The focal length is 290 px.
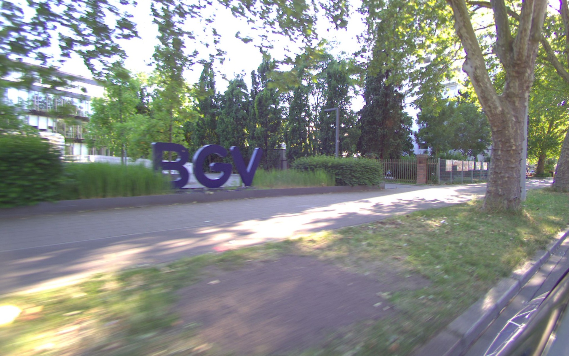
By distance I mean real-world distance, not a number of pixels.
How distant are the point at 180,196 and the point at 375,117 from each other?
2134cm

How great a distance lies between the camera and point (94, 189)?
7.76m

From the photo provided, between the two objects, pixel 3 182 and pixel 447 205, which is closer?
pixel 3 182

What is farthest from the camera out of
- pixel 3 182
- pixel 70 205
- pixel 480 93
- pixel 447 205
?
pixel 447 205

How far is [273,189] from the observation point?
11.5m

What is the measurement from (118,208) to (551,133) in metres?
55.1

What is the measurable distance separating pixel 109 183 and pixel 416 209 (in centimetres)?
865

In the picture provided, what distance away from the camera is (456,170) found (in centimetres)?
2673

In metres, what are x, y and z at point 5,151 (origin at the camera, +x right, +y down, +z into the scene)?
(-6.13, -0.50, 6.56)

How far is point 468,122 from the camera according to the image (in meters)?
32.3

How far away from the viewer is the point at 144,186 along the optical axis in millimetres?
8602

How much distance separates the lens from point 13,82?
274 inches

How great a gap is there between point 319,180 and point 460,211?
6.15 meters

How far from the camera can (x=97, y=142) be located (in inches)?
809

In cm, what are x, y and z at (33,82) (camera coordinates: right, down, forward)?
(-624, -224, 744)

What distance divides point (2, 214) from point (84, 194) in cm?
159

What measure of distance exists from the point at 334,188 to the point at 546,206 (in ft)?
26.5

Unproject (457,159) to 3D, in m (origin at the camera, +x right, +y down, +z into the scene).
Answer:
(14.38, -1.17, 23.96)

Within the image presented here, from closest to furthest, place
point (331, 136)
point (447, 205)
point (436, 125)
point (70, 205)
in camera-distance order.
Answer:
point (70, 205) < point (447, 205) < point (331, 136) < point (436, 125)

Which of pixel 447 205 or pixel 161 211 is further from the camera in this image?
pixel 447 205

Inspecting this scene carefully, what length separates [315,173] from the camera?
1388 cm

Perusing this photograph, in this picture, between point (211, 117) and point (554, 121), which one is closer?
point (211, 117)

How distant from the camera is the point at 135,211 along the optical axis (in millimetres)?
7396
